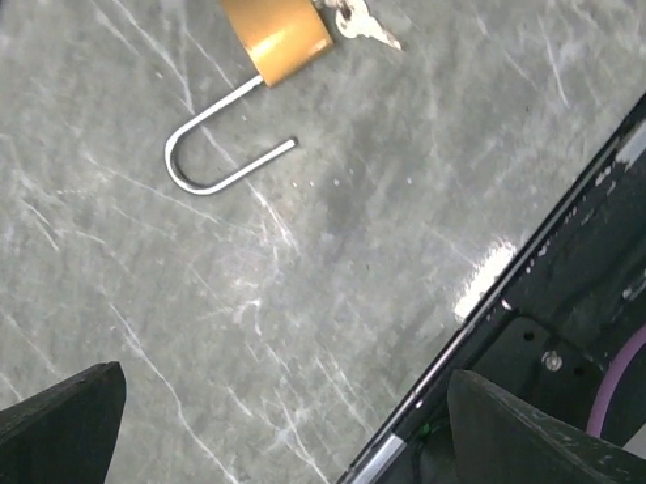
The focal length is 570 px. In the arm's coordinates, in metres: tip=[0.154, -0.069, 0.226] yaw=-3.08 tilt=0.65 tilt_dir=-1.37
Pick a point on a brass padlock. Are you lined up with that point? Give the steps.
Brass padlock: pixel (276, 21)
Where the gripper would land if lowered straight down: (338, 258)
Error right in the image ≈ -0.036 m
Error up in the image ≈ 0.134 m
Image right, in the arm's axes = (cos(yaw), sin(yaw)) = (cos(-3.08), sin(-3.08)) = (-0.998, -0.062)
Image up, in the arm's axes = (-sin(yaw), cos(yaw)) = (0.062, -0.998)
Move = error right × image right + error up × image up = -0.036 × (-0.998, -0.062) + 0.134 × (0.062, -0.998) = (0.044, -0.132) m
Goal = tip + move = (0.154, -0.069) + (0.044, -0.132) = (0.198, -0.201) m
Distance to move = √(0.044² + (-0.132)²) = 0.139 m
Lined up (within 0.02 m)? 0.139 ≥ 0.02, so no
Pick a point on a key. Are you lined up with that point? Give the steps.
Key: pixel (357, 25)
Where the gripper would land if lowered straight down: (338, 258)
Error right in the image ≈ 0.008 m
Error up in the image ≈ 0.136 m
Image right, in the arm's axes = (cos(yaw), sin(yaw)) = (cos(-3.08), sin(-3.08)) = (-0.998, -0.062)
Image up, in the arm's axes = (-sin(yaw), cos(yaw)) = (0.062, -0.998)
Move = error right × image right + error up × image up = 0.008 × (-0.998, -0.062) + 0.136 × (0.062, -0.998) = (0.000, -0.136) m
Goal = tip + move = (0.154, -0.069) + (0.000, -0.136) = (0.154, -0.205) m
Distance to move = √(0.000² + (-0.136)²) = 0.136 m
Lined up (within 0.02 m)? 0.136 ≥ 0.02, so no
